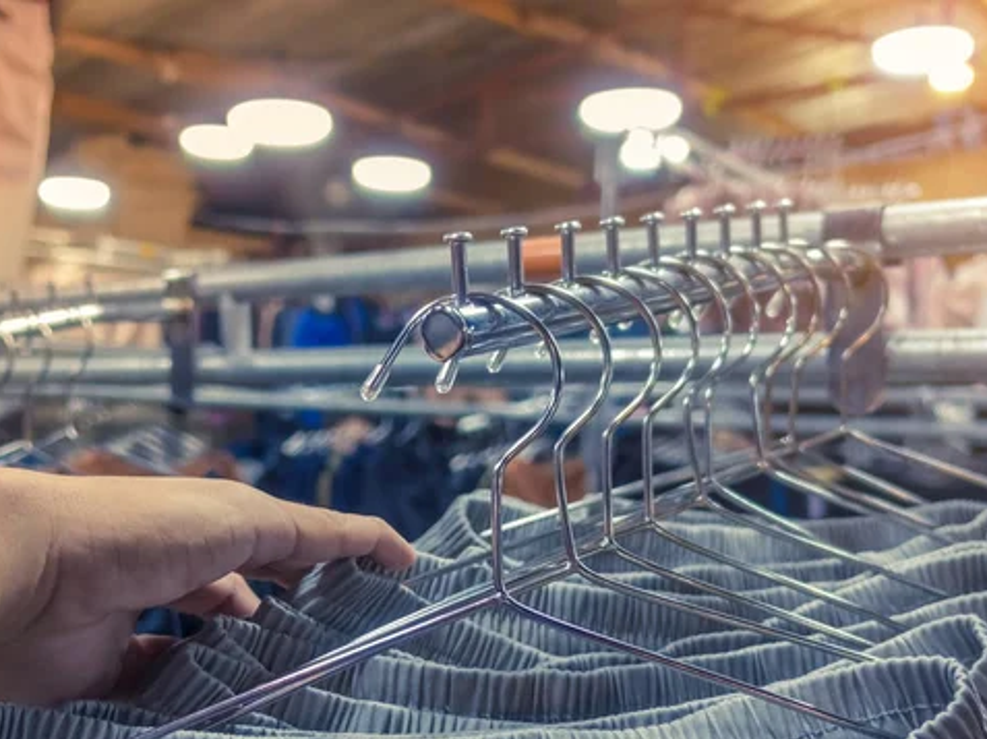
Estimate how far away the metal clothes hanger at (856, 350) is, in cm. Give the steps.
Edges: (684, 215), (944, 596)
Physical span: about 22.7 cm
Span in pixels = sqrt((944 - 684)^2 + (596 - 215)^2) = 461 px
Focal length: about 1070 px
Distance = focal length * physical span / span in pixels = 1070 * 22.7 / 461 = 52.7 cm
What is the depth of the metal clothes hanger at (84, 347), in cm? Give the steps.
Edges: (86, 278), (54, 471)
Physical span: about 17.8 cm
Span in pixels = sqrt((86 - 54)^2 + (471 - 278)^2) = 196 px
Distance = focal length * physical span / span in pixels = 1070 * 17.8 / 196 = 97.2 cm
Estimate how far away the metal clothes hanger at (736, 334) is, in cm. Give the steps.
Edges: (786, 207), (786, 640)
Physical span: about 19.1 cm
Span in pixels = 640 - 207 = 433 px
Distance = focal length * physical span / span in pixels = 1070 * 19.1 / 433 = 47.2 cm
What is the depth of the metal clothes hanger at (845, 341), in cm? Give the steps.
Edges: (825, 215), (862, 512)
Physical span: about 16.7 cm
Span in pixels = sqrt((862 - 825)^2 + (512 - 215)^2) = 299 px
Distance = focal length * physical span / span in pixels = 1070 * 16.7 / 299 = 59.8 cm
